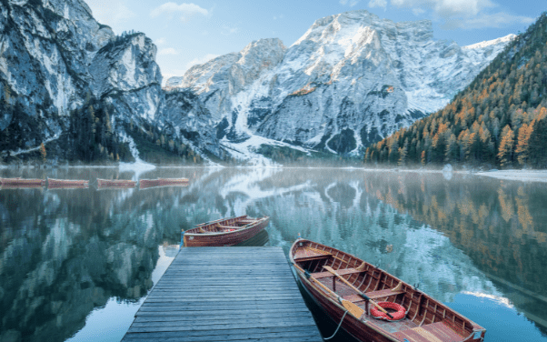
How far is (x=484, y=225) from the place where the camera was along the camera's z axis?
3224cm

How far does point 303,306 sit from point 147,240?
66.6 ft

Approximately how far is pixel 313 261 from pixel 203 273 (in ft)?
20.2

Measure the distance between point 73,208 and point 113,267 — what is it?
94.3ft

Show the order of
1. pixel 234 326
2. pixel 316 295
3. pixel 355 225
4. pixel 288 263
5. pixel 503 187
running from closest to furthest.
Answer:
pixel 234 326, pixel 316 295, pixel 288 263, pixel 355 225, pixel 503 187

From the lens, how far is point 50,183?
77.9 meters

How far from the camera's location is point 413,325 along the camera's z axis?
11456 millimetres

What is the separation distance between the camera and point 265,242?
29.1 m

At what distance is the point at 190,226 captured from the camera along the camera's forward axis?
35.5 m

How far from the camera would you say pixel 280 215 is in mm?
42061

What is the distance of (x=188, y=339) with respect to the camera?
35.3 feet

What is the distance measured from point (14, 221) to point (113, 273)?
2270cm

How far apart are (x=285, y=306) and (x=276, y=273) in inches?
172

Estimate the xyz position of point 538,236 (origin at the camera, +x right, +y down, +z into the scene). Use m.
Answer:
(23.07, 5.79, 26.76)

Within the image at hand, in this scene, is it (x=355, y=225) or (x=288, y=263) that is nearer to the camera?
(x=288, y=263)

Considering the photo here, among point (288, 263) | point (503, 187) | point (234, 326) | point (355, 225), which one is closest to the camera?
point (234, 326)

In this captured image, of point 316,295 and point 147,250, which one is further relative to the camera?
point 147,250

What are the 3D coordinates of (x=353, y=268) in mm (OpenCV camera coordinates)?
(4047, 4871, 16165)

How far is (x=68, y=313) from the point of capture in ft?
53.4

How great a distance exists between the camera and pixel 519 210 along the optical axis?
128ft

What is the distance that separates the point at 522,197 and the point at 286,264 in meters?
50.9

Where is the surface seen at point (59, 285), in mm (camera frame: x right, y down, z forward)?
(-11752, 6314, 19541)
